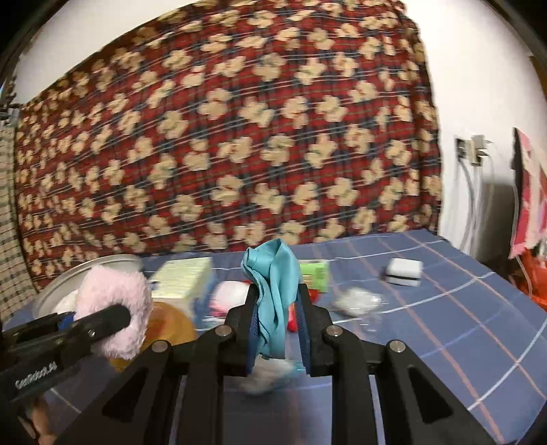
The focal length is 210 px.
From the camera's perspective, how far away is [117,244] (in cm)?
49.2

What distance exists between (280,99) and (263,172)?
18.1 centimetres

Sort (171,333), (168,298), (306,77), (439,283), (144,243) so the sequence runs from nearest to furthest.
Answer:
(171,333), (168,298), (439,283), (306,77), (144,243)

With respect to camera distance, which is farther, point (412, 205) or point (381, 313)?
point (412, 205)

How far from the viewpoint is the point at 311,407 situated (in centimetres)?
14.1

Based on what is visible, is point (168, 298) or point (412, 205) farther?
point (412, 205)

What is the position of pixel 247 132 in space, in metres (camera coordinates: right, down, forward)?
(-0.064, -0.233, 0.429)

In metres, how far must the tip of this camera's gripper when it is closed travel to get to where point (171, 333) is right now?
0.134

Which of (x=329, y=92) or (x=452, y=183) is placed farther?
(x=452, y=183)

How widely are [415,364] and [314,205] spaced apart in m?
0.474

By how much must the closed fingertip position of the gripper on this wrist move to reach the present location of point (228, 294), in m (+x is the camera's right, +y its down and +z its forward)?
(-0.061, 0.037, 0.123)

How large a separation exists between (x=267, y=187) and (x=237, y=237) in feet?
0.478

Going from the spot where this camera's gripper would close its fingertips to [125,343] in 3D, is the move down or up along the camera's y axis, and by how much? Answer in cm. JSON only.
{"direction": "down", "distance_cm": 4.4}

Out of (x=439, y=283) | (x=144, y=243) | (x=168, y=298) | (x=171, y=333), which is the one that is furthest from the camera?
(x=144, y=243)

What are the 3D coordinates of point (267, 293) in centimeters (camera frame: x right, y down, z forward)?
(-0.4, 3.0, 10.8)

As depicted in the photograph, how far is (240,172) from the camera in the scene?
0.460 m

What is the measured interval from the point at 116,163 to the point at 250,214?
39.2 centimetres

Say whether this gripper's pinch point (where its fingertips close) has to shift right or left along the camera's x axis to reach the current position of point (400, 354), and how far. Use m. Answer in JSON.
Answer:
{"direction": "right", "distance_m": 0.044}

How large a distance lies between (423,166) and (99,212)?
932mm

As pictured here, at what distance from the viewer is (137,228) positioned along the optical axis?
47.8cm

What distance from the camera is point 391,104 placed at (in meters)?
0.420

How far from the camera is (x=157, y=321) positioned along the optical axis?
0.195 m

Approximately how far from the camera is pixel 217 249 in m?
0.529

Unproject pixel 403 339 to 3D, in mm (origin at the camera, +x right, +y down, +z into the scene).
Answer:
(153, 124, 197)

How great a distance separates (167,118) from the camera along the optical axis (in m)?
0.389

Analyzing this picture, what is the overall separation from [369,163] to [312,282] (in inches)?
13.68

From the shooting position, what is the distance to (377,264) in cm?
38.0
